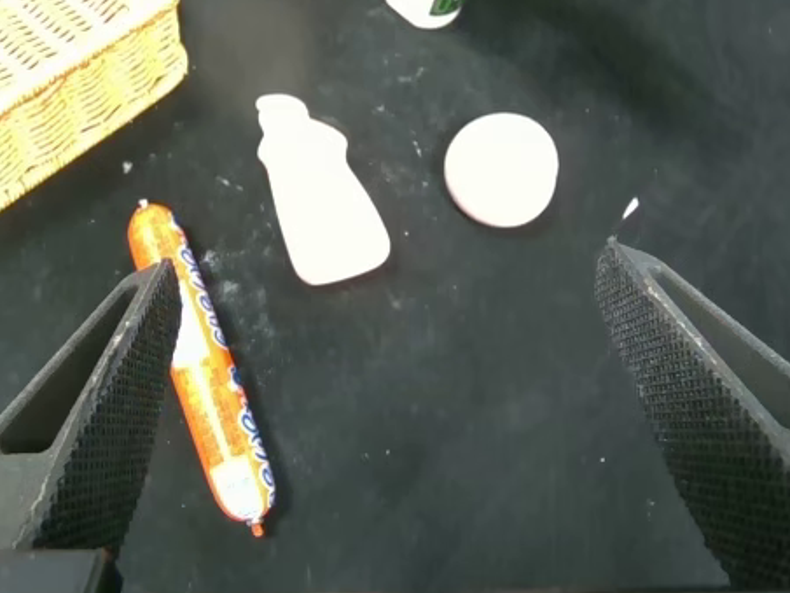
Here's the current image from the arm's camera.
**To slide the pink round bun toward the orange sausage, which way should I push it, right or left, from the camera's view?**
left

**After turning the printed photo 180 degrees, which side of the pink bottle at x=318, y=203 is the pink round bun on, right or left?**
left

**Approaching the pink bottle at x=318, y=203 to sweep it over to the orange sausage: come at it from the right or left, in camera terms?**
right

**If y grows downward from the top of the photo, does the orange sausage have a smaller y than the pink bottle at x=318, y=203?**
no

